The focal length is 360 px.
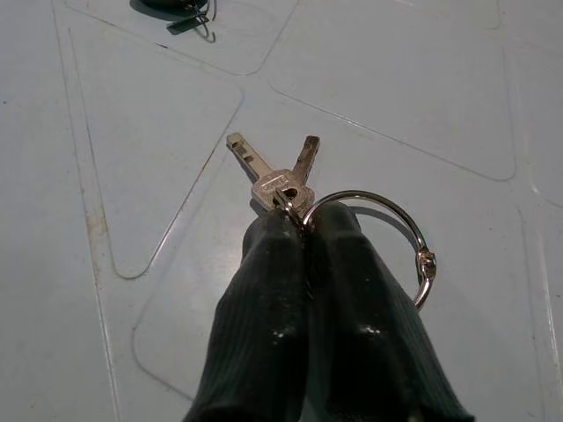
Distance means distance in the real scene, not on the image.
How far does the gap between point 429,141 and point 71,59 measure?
0.469ft

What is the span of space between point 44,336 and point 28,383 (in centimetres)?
1.1

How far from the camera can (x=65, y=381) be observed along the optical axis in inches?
3.40

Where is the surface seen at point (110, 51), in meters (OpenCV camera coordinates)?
(-0.069, -0.063, 0.144)

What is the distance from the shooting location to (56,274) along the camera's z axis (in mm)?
100

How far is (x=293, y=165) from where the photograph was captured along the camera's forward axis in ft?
0.413

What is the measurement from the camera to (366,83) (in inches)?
5.90

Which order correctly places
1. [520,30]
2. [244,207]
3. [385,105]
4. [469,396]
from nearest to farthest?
[469,396] < [244,207] < [385,105] < [520,30]

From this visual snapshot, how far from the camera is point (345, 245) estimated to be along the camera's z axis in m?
0.073

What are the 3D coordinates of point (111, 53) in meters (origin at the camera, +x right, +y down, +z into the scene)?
(-0.068, -0.063, 0.144)

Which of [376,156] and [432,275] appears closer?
[432,275]

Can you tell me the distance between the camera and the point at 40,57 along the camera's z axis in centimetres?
13.9

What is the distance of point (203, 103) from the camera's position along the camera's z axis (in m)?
0.137

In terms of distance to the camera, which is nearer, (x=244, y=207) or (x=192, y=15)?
(x=244, y=207)

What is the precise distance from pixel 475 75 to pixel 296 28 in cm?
8.4

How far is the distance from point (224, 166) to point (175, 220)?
0.084 feet

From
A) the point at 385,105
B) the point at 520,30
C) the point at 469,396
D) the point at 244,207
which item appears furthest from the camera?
the point at 520,30

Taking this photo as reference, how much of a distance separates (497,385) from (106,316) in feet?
0.346

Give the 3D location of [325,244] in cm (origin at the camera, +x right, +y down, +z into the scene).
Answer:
(1.0, 0.8, 7.7)

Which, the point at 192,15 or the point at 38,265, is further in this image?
the point at 192,15

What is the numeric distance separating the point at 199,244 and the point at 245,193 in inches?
0.92

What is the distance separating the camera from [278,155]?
0.420 ft

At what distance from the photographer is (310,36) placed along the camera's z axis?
6.36 inches
